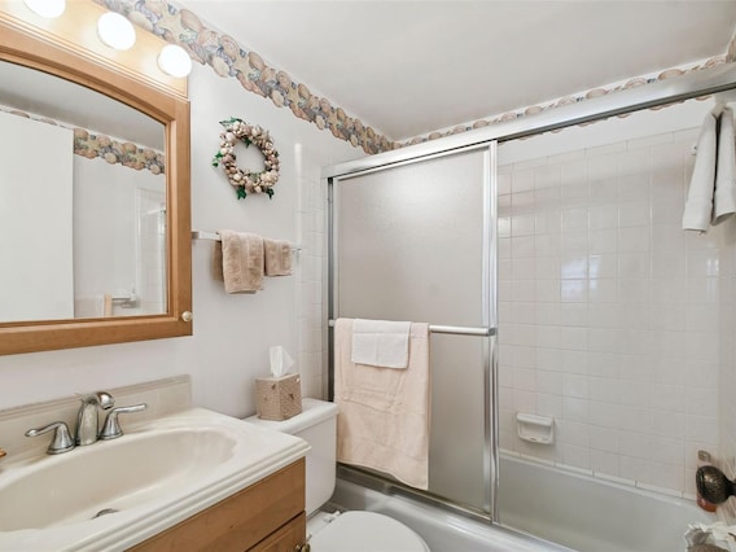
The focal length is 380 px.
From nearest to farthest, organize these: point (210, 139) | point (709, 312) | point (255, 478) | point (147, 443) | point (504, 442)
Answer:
point (255, 478) → point (147, 443) → point (210, 139) → point (709, 312) → point (504, 442)

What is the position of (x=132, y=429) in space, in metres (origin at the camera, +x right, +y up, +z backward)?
(-0.69, -0.45, -1.10)

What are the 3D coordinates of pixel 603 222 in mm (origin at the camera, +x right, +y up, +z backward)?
(1231, 282, -2001)

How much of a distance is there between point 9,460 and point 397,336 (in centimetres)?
124

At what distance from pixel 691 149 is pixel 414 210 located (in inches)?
53.1

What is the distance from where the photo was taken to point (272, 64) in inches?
68.0

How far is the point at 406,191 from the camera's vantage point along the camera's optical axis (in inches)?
68.2

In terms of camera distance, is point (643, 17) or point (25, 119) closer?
point (25, 119)

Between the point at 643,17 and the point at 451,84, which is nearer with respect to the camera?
the point at 643,17

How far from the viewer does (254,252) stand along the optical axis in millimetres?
1426

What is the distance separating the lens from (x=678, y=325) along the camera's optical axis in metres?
1.82

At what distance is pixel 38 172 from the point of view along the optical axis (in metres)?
0.96

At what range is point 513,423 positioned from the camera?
2207mm

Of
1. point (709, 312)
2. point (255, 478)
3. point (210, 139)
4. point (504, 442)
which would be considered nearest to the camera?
point (255, 478)

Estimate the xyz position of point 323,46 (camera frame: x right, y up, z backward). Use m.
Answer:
(-0.19, 0.98, -1.61)

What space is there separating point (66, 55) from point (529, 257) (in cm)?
216

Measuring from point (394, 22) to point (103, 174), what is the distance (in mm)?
1166

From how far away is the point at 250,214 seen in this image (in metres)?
1.57

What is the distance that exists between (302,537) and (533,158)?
7.02 ft

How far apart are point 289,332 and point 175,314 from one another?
613 mm

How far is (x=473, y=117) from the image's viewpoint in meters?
2.31

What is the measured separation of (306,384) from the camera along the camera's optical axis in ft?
6.09
